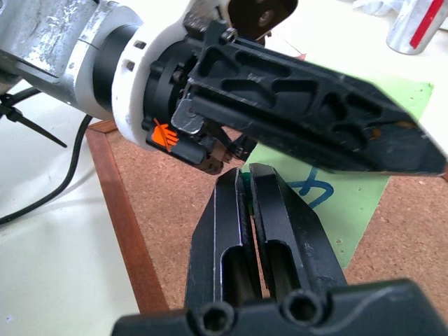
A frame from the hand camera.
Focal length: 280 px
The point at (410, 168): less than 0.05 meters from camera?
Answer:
No
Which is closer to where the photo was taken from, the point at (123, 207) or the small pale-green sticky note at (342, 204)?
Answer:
The small pale-green sticky note at (342, 204)
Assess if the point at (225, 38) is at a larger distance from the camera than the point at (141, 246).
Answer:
No
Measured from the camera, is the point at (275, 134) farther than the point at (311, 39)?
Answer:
No
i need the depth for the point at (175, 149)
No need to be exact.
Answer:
0.10 meters
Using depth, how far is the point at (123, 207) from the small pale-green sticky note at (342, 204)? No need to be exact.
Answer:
0.19 meters
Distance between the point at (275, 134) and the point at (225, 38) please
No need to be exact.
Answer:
0.04 meters
